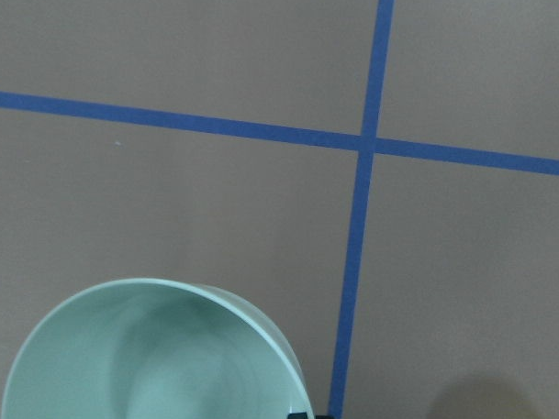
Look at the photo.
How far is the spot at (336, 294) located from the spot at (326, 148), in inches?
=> 3.8
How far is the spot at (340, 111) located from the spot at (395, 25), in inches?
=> 2.5
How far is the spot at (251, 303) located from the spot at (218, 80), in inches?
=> 5.8
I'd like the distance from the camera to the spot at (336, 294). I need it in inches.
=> 11.2
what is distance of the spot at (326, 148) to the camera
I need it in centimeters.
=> 27.6
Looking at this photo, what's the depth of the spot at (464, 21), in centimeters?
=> 27.2
